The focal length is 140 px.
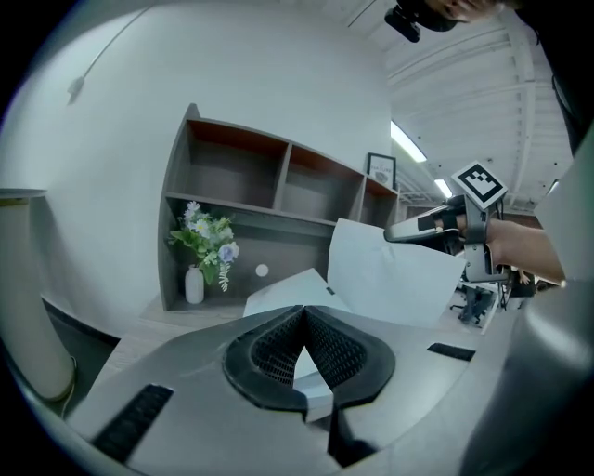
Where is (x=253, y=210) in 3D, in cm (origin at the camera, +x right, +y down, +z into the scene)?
(-12.3, -7.3, 36.3)

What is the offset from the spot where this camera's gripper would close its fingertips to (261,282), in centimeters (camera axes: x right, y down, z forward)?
(-16.1, 12.4, 42.3)

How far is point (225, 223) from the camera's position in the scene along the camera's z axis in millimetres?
326

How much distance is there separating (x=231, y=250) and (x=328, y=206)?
0.428m

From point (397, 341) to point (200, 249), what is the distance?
40.6 cm

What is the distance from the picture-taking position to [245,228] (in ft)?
1.572

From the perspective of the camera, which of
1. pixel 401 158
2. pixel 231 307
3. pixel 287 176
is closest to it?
pixel 231 307

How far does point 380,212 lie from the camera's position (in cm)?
68.0

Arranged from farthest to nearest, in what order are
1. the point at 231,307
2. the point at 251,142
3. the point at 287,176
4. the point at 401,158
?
the point at 401,158 > the point at 287,176 > the point at 231,307 > the point at 251,142

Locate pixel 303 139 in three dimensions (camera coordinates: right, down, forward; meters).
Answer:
(0.017, -0.396, 0.500)

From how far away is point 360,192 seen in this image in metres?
0.503

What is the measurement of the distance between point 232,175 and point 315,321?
495 millimetres

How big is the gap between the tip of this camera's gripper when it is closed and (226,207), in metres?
0.383

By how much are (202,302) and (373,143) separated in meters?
1.083

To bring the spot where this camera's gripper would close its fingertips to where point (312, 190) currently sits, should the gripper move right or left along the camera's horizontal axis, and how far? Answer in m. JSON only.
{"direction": "right", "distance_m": 0.044}

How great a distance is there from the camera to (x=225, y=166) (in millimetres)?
415

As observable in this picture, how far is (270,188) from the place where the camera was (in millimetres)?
487

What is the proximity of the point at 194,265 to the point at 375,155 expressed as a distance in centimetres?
93.4

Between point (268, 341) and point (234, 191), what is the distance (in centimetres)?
47.8

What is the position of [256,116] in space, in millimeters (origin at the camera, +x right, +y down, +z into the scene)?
(-161, -454, 417)

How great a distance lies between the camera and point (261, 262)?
1.715 feet

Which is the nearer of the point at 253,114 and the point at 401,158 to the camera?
the point at 253,114

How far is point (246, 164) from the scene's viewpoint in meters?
0.439

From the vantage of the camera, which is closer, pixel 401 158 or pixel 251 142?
pixel 251 142

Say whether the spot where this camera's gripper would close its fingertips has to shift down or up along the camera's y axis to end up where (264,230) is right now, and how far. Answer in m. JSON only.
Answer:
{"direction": "up", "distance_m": 0.082}

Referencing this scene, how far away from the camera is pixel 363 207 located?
0.669 metres

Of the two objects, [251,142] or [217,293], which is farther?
[217,293]
